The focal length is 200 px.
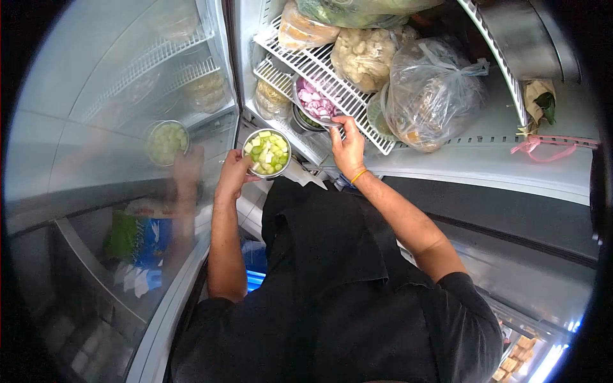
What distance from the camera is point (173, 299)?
22.0 centimetres

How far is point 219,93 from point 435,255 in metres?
0.857

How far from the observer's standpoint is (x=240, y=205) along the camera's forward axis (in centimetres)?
134.8

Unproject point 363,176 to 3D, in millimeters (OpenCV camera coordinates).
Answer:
(130, -39, 428)

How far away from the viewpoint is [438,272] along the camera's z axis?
273 millimetres

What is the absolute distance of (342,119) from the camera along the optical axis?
0.410 m

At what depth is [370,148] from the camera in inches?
20.22

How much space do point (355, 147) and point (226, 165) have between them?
11.75 inches

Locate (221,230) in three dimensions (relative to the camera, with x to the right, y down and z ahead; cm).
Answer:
(-17.9, 7.9, 38.7)

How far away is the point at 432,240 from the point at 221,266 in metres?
0.437

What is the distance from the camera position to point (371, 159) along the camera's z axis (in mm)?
517

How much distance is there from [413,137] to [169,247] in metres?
0.989

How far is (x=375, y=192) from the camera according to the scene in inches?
16.24

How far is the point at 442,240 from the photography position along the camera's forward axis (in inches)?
12.63

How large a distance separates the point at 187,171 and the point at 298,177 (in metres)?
0.731

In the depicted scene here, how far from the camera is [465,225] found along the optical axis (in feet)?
1.449

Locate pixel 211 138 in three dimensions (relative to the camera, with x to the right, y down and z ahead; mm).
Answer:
(-587, -346, 1091)
